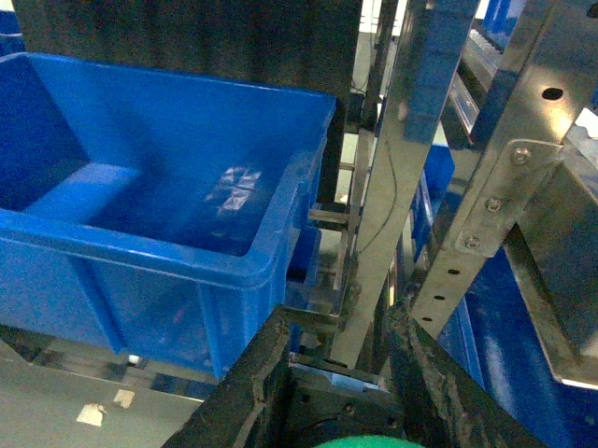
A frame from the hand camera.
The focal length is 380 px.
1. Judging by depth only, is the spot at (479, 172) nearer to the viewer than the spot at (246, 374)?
No.
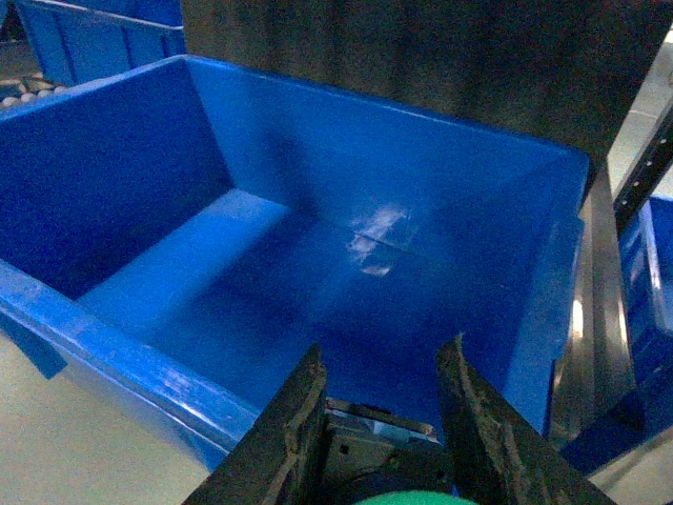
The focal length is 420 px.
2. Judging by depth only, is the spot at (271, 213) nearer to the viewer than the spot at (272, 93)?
No.
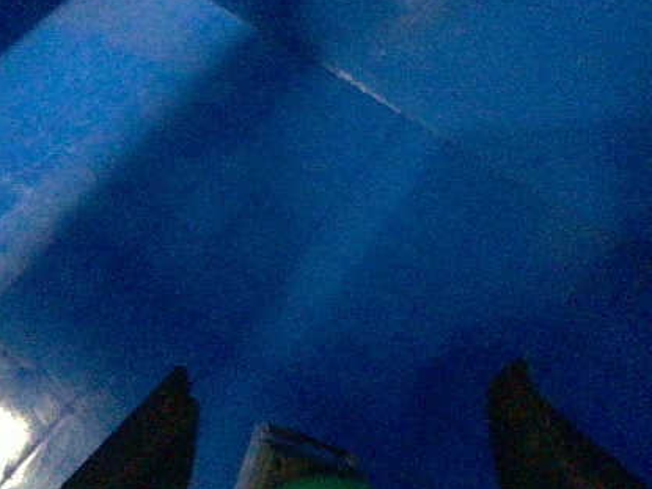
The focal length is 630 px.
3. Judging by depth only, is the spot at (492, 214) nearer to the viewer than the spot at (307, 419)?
No.
